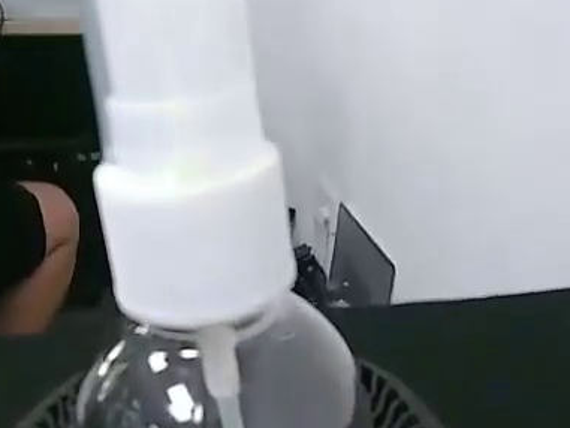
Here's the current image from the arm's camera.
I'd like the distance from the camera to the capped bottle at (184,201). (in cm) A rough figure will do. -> ~9cm.
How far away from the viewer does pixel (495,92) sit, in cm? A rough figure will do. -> ~84cm.
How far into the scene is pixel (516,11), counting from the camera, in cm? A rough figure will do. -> ~78cm.
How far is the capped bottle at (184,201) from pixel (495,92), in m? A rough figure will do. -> ~0.81m.
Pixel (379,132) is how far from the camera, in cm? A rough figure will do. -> ~121cm.
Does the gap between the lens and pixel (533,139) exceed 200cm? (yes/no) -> No.
